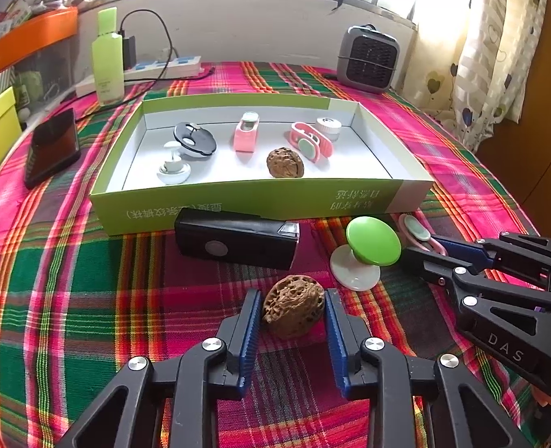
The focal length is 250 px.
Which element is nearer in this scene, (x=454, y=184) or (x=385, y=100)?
(x=454, y=184)

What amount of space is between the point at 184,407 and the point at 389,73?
1.803ft

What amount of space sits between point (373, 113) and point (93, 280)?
40.0 centimetres

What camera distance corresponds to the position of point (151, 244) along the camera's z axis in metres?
0.143

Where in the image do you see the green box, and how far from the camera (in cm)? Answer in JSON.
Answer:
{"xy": [251, 200], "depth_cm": 14.5}

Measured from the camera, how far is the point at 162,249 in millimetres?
142

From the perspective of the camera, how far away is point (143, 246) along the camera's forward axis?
142mm

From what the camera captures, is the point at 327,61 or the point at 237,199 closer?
the point at 237,199

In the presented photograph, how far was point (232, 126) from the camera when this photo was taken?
0.246m

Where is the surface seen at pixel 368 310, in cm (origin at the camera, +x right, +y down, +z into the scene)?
(5.3, 4.9, 13.0)

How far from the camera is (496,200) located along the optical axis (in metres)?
0.240

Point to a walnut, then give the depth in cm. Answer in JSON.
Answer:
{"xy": [294, 306], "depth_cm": 11.3}

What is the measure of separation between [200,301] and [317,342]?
0.211 ft

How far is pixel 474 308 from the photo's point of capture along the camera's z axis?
0.080 m

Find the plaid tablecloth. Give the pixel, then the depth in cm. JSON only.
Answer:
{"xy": [88, 302], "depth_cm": 11.1}

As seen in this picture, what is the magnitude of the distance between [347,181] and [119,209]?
0.138 meters

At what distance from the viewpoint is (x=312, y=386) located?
0.101 m

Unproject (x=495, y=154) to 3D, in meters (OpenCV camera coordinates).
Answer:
(0.902, -0.301, 0.714)

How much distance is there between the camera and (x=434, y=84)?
55.8 centimetres

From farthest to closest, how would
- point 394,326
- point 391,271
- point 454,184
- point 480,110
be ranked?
1. point 480,110
2. point 454,184
3. point 391,271
4. point 394,326
